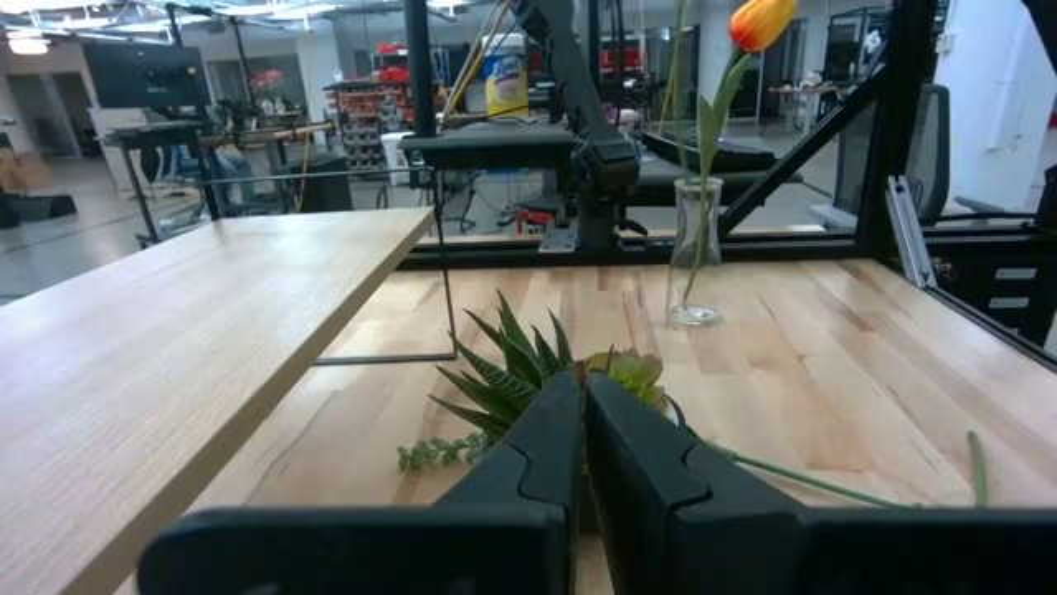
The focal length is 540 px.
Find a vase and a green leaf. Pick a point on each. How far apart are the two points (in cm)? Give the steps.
Vase: pixel (691, 311), depth ≈ 59.2 cm
Green leaf: pixel (479, 390), depth ≈ 30.3 cm
Gap in the image plane ≈ 20.9 cm
Depth gap = 59.2 - 30.3 = 28.9 cm
Total distance = √(gap in the image plane² + depth gap²) = √(20.9² + 28.9²) = 35.7 cm
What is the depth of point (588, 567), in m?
0.293
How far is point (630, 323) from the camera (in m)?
0.594
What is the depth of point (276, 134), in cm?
357.1
